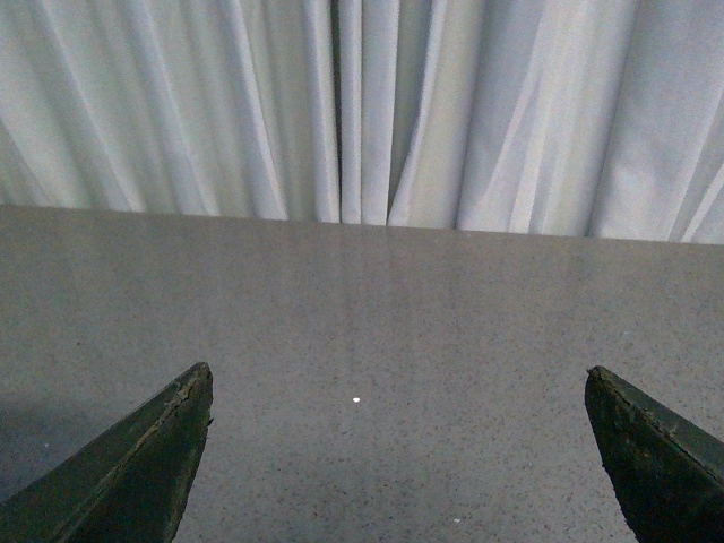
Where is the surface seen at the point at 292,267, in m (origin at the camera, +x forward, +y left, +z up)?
(0.599, 0.093, 0.012)

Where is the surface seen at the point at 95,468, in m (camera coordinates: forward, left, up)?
(0.066, 0.040, -0.029)

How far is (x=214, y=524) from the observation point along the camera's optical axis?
305 mm

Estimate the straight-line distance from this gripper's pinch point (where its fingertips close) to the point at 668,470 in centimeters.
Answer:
5.1

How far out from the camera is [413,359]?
0.441 meters

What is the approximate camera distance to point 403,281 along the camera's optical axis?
561 mm

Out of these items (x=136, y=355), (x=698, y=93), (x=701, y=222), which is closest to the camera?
(x=136, y=355)

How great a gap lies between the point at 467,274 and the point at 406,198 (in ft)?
0.529

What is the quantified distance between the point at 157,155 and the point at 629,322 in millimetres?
710

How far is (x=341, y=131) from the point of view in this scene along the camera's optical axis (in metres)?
0.625

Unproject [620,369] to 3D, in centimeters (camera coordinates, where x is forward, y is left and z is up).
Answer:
(42.0, -24.2, -8.7)

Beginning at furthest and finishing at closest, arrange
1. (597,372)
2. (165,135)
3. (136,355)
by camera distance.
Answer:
(165,135) > (136,355) > (597,372)

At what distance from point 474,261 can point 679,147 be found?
0.274 m

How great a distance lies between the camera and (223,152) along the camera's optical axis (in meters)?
0.703

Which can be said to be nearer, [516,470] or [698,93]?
[516,470]

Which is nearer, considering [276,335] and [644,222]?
[276,335]

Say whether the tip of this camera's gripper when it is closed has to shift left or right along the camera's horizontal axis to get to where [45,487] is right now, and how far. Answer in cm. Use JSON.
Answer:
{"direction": "left", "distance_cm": 5.3}

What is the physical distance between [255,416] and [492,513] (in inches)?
7.93

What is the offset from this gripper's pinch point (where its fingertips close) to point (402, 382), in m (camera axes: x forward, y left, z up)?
(0.313, -0.029, -0.075)

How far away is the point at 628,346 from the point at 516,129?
284 mm

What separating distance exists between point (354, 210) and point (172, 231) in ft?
0.944

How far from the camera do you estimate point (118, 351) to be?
46.2 centimetres

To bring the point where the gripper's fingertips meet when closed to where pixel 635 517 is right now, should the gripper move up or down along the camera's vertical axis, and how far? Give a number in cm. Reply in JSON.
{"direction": "down", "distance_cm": 2.2}

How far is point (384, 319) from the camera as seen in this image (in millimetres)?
496

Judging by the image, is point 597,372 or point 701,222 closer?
point 597,372

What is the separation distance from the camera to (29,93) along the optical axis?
69.8 cm

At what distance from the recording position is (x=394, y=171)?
2.128 ft
